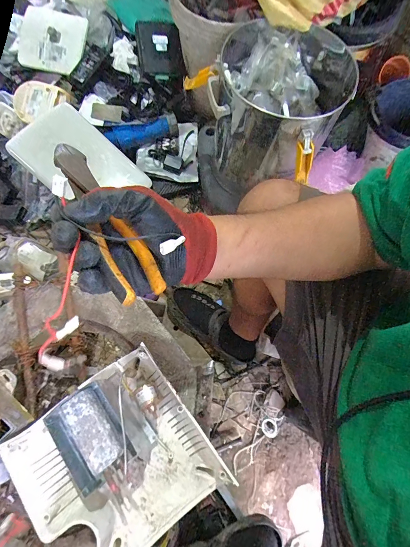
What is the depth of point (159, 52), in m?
0.834
